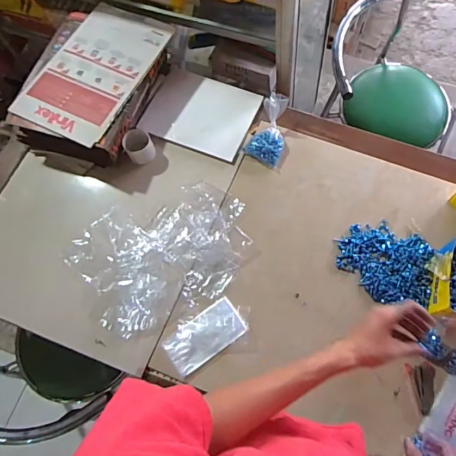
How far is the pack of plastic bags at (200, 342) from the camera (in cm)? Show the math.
Endpoints: (170, 360), (237, 310)
Physical span ≈ 16.6 cm
Apparent span = √((237 − 170)² + (360 − 310)²) = 84 px
Focal length ≈ 400 px
Distance = focal length × physical span ÷ apparent span = 400 × 16.6 ÷ 84 = 79.0 cm
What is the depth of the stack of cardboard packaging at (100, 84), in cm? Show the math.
Endpoints: (131, 13), (52, 151)
Physical span ≈ 37.0 cm
Apparent span = √((131 − 52)² + (151 − 13)²) = 159 px
Distance = focal length × physical span ÷ apparent span = 400 × 37.0 ÷ 159 = 93.1 cm
